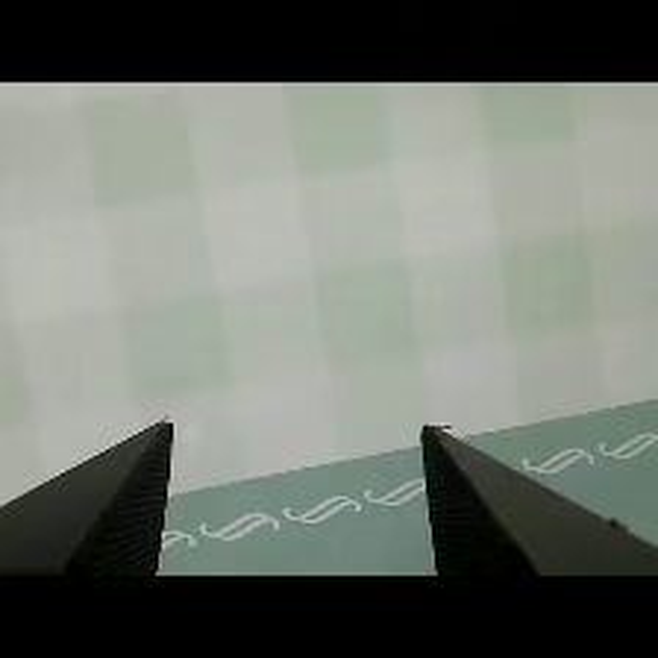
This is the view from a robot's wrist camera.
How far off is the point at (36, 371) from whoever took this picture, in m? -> 0.272 m.
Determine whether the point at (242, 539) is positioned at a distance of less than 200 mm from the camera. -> No.
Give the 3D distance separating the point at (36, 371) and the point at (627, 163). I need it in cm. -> 25.2 cm.
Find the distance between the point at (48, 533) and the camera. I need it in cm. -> 7.8 cm.
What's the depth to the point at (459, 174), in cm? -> 28.4 cm.
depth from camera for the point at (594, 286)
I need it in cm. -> 29.6 cm.
